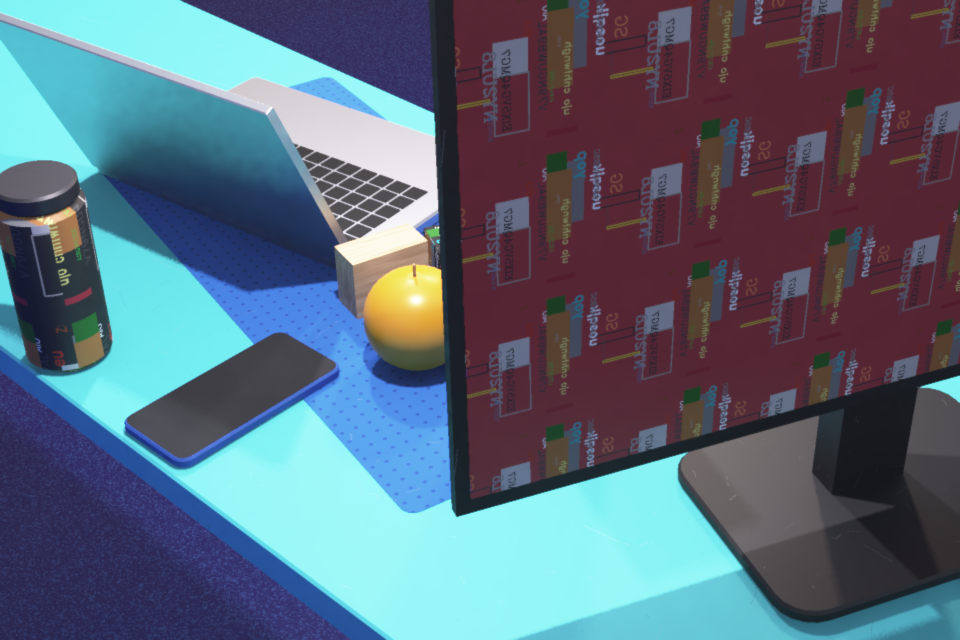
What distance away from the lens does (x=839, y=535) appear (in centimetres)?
98.4

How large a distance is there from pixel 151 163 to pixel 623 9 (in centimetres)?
67.2

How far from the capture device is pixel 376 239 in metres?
1.213

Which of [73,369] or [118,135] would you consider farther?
[118,135]

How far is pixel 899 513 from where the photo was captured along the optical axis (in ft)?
3.281

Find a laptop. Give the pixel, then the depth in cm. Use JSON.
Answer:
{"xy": [234, 145], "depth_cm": 118.1}

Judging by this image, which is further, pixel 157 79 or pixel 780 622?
pixel 157 79

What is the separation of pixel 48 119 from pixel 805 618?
36.42 inches

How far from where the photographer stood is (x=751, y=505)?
101.0 cm

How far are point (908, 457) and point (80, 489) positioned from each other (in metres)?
1.568

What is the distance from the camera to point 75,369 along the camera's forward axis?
45.71 inches

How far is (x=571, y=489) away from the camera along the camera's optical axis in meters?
1.042

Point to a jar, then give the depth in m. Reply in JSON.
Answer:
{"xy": [53, 266], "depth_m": 1.106}

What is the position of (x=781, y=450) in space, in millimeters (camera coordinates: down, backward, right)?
(89, -1055, 206)

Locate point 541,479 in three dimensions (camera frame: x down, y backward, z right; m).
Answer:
(0.092, -0.895, 0.036)

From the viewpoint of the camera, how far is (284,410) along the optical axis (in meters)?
1.120

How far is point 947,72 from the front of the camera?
84.4cm

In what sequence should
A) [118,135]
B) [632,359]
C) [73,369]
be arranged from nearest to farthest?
[632,359], [73,369], [118,135]

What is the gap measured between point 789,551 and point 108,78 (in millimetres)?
640
